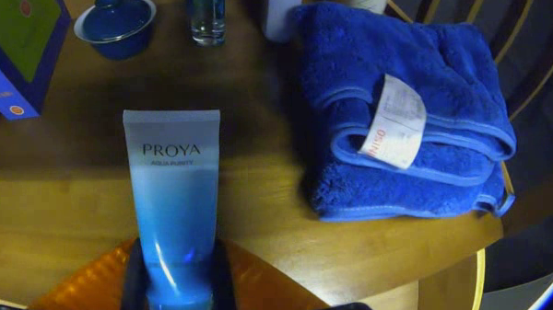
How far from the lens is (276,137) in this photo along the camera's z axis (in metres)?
0.223

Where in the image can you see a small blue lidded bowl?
[116, 24]

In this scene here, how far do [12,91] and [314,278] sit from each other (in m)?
0.271

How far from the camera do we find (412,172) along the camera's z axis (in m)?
0.160

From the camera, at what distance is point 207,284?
12.2cm

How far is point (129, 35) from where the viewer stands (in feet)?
0.672

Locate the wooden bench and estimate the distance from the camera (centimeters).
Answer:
(26, 215), 16.0 centimeters

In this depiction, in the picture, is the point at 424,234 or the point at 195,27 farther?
the point at 195,27

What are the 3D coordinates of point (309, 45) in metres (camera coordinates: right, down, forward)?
(0.024, -0.077, 0.178)

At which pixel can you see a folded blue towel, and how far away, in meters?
(400,105), 0.153 meters

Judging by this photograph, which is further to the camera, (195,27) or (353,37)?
(195,27)

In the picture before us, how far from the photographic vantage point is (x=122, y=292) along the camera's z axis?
0.084m

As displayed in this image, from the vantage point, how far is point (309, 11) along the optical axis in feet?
0.645

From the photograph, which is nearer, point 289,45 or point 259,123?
point 259,123

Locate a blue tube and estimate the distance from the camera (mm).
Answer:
(174, 206), 108 mm

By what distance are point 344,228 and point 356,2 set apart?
8.82 inches

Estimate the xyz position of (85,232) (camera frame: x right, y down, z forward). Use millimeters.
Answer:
(-122, 64, 166)

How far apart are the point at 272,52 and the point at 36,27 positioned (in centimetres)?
22.7

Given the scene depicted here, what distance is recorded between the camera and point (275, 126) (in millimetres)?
228

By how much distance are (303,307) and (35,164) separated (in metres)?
0.222

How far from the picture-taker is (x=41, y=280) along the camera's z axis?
0.463 feet
